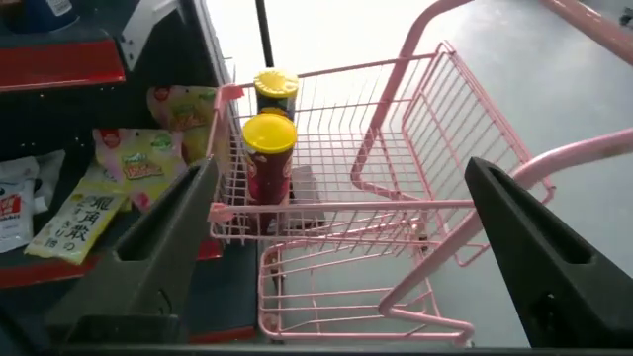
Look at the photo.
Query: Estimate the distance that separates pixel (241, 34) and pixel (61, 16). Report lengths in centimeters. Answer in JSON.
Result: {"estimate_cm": 195.0}
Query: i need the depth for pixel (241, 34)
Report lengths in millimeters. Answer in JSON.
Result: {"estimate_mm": 2122}
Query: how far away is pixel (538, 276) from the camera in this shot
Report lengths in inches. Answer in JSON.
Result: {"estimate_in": 3.1}
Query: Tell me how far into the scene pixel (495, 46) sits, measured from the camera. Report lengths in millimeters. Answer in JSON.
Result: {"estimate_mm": 2186}
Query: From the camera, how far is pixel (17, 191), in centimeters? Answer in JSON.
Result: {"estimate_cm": 68.4}
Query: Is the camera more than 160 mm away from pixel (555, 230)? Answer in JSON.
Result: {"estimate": false}
